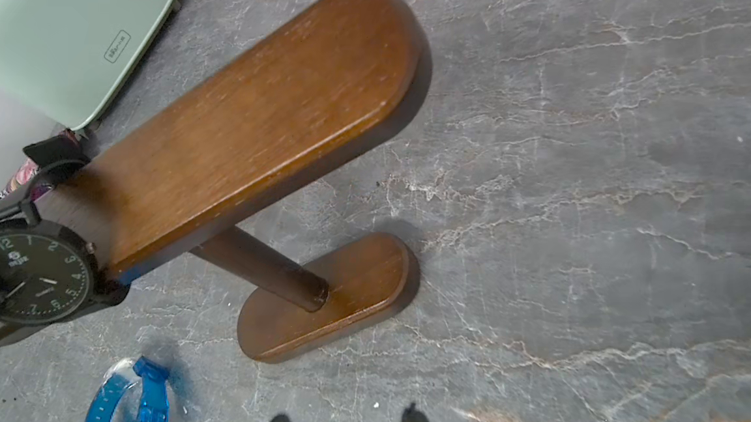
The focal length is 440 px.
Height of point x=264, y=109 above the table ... 155 millimeters
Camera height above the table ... 238 millimeters
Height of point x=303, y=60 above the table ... 156 millimeters
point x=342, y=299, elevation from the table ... 18 millimeters
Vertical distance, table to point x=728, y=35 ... 0 millimeters
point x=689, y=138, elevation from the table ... 0 millimeters
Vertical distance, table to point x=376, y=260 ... 17 millimeters
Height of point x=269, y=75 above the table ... 156 millimeters
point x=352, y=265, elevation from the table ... 18 millimeters
